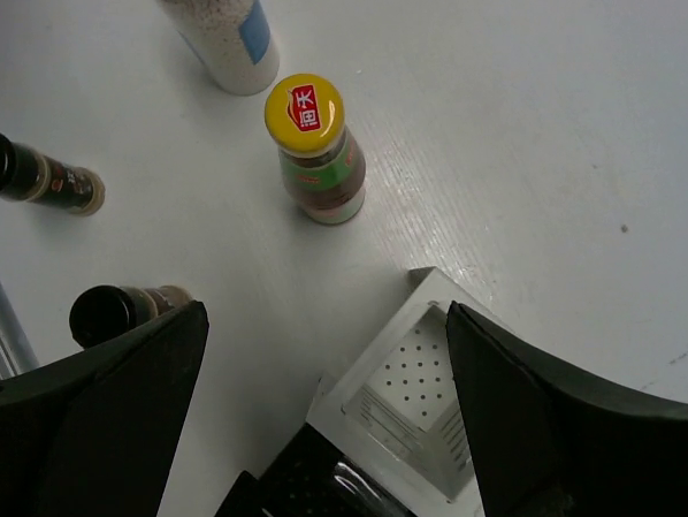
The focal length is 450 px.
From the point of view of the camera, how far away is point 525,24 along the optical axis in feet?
1.226

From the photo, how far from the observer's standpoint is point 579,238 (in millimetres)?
364

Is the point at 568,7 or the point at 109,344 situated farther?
the point at 568,7

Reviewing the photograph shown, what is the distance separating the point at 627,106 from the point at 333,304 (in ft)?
0.958

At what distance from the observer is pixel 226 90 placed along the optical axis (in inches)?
14.85

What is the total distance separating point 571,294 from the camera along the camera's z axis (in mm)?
362

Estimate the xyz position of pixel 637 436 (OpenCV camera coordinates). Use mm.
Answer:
(36, 22, 54)

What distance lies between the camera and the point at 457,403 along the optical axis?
0.328 metres

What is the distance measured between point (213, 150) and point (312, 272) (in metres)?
0.132

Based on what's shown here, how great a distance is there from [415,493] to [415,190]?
8.90 inches

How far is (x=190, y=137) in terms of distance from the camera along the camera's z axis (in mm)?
379

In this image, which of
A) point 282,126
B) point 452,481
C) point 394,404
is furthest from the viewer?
point 394,404

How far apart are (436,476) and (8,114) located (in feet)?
1.445

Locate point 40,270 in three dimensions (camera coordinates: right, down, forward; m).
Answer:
(-0.256, 0.010, 0.377)

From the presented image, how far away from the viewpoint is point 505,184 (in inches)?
14.48

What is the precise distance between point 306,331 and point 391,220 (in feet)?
0.373

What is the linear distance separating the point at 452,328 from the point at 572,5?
0.362 m

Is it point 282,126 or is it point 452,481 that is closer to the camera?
point 282,126

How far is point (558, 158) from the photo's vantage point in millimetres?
367

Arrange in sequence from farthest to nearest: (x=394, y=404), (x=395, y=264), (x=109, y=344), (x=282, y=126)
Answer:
1. (x=395, y=264)
2. (x=394, y=404)
3. (x=282, y=126)
4. (x=109, y=344)

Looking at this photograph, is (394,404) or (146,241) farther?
(146,241)

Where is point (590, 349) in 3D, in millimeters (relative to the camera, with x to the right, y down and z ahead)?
(199, 73, 359)

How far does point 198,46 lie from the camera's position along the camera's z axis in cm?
30.0
